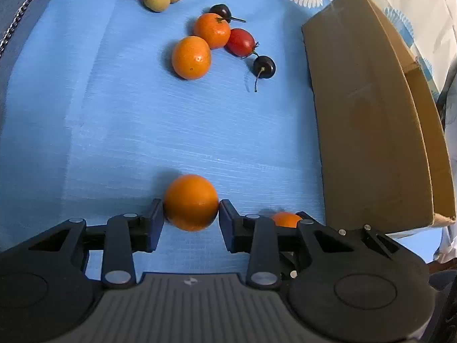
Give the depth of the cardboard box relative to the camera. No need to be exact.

About 19cm

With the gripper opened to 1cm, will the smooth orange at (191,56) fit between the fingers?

No

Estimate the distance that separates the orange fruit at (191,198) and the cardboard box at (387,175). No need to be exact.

About 20cm

